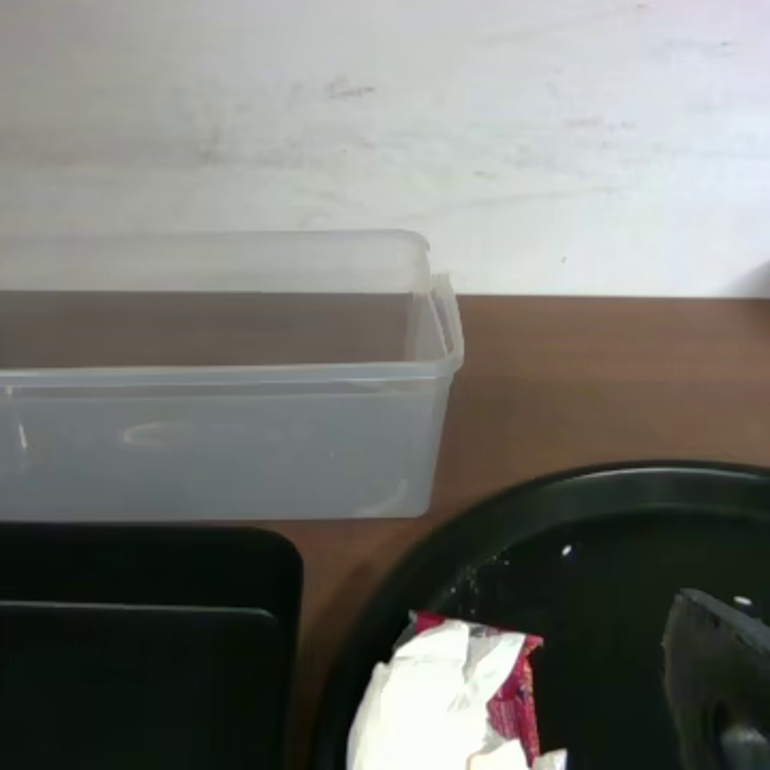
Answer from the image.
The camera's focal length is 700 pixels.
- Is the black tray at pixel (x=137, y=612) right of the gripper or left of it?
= left
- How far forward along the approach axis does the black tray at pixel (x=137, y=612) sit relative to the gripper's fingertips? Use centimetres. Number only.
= 16.1
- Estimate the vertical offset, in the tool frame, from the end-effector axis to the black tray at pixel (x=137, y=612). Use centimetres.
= 15.3 down
